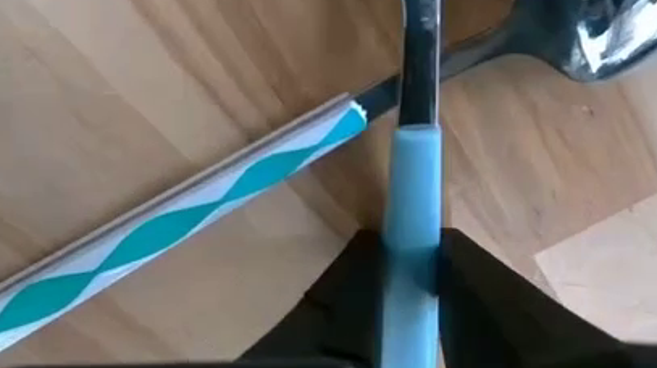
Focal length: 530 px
### In a per-half count of items, which half's total, right or left, does the teal-and-white patterned handle at 155,252 add to?
Left.

### If a line-scan sensor read this frame column by column starting from the left edge, which would it capture first, the teal-and-white patterned handle at 155,252 or the light blue handle at 415,188?
The teal-and-white patterned handle.

